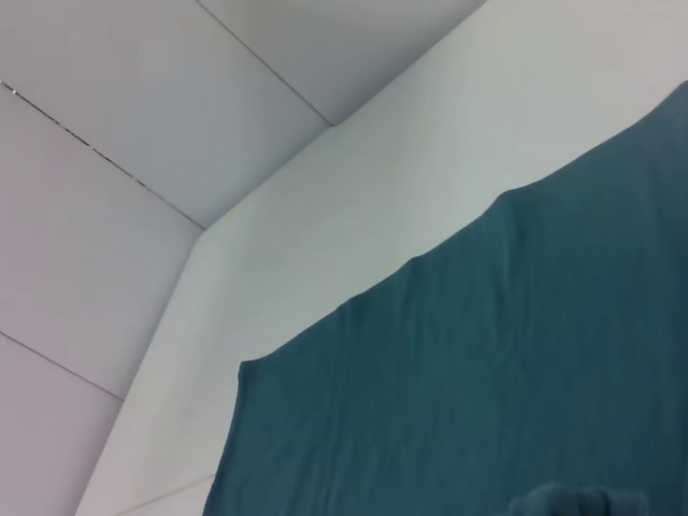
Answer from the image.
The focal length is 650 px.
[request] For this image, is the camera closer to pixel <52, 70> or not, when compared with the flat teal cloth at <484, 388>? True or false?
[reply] False.
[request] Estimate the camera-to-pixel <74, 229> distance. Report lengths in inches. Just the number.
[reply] 43.4
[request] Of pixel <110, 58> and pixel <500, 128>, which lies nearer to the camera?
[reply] pixel <500, 128>
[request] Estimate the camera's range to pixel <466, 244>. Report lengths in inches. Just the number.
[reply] 21.8
